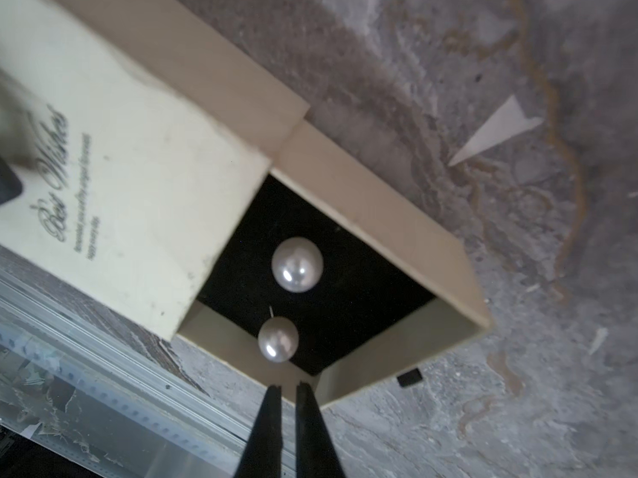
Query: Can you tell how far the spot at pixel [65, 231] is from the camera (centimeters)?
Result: 7.4 centimeters, roughly.
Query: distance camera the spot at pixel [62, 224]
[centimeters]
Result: The depth is 7.3 centimeters.
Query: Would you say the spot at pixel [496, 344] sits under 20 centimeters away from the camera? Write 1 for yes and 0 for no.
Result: 1
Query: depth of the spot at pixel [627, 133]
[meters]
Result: It's about 0.074 meters away.
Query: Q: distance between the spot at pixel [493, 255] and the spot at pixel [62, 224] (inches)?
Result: About 5.1 inches apart.
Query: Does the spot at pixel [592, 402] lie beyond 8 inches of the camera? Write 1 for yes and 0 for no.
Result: 0
